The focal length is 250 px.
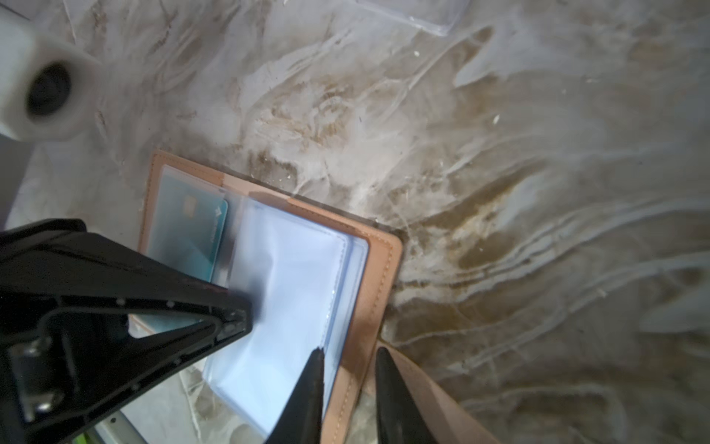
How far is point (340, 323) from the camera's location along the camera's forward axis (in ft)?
0.347

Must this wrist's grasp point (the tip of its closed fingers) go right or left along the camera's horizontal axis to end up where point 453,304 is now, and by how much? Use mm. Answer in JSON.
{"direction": "right", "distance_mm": 40}

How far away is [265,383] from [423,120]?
13.5cm

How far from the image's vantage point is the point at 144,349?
0.367ft

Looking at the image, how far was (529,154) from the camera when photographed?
0.085m

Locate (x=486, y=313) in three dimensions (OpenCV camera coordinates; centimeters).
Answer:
(4.9, 3.2, 9.0)

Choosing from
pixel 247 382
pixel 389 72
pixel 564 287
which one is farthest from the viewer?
pixel 247 382

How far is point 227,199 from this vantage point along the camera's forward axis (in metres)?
0.132

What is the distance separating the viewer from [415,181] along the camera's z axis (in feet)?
0.328

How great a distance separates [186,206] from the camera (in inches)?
5.55

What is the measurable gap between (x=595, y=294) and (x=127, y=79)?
0.283m

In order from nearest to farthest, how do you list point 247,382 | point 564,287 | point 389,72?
point 564,287 → point 389,72 → point 247,382

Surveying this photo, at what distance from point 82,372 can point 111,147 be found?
158 mm

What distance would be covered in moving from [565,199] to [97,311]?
0.540 ft

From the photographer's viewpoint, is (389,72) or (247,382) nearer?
(389,72)

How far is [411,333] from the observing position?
0.100m

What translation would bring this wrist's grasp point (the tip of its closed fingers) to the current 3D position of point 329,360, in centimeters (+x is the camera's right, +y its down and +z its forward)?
(-0.8, 0.6, 1.3)

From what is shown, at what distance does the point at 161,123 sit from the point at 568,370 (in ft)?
0.774

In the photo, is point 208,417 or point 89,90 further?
point 208,417

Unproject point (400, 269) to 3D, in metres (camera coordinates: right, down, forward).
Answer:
(0.020, 0.019, 0.102)

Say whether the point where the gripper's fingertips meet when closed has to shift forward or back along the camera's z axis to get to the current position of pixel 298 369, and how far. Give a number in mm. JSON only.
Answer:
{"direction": "forward", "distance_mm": 20}

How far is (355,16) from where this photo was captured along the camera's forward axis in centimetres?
11.1

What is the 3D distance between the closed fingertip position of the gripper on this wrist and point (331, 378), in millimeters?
20

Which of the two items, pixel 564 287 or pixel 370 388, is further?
pixel 370 388

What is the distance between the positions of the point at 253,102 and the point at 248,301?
97 mm

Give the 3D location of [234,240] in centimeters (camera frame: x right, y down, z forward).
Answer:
(-6.1, 1.0, 13.0)

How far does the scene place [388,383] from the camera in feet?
0.245
